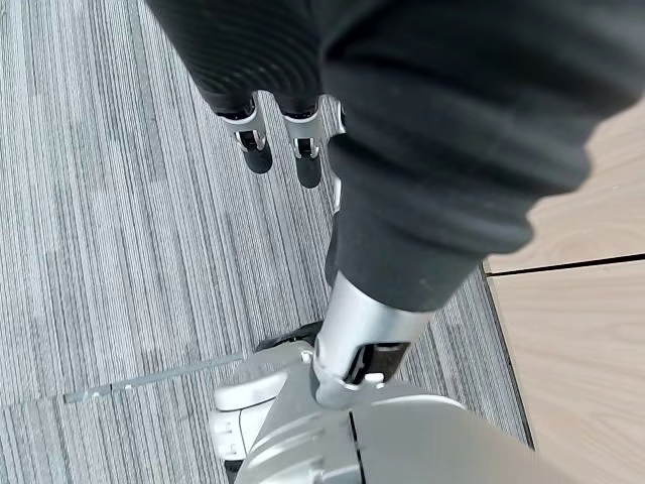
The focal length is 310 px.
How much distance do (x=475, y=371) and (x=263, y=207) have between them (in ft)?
1.690

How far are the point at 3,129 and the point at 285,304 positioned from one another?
614mm

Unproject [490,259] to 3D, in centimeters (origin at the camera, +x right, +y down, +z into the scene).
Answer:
(31.0, 0.0, 60.6)

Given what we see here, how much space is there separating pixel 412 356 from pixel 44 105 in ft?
2.757

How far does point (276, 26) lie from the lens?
68 millimetres

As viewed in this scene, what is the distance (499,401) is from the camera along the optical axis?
23.80 inches

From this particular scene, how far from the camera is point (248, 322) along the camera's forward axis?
22.79 inches

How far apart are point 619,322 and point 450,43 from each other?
49.9 centimetres

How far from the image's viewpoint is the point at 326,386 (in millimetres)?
95

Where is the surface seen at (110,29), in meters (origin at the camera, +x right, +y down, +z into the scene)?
(-0.429, -0.452, 0.619)

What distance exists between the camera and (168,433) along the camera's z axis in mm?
541

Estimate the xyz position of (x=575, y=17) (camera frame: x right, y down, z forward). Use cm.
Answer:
(2.8, -2.8, 3.5)

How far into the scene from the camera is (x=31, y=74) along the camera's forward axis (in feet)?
1.958

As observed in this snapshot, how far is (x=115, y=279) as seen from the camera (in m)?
0.565

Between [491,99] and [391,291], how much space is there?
4.1 cm

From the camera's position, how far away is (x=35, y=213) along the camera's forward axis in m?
0.565

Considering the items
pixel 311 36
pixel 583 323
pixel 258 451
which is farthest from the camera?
pixel 583 323

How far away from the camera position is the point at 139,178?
0.593 metres

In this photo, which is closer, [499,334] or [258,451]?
[258,451]

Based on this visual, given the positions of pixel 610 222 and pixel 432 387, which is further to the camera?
pixel 432 387

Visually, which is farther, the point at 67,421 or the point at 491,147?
the point at 67,421

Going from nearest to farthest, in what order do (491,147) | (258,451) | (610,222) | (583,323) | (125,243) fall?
1. (491,147)
2. (258,451)
3. (610,222)
4. (583,323)
5. (125,243)

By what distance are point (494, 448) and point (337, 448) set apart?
44 mm
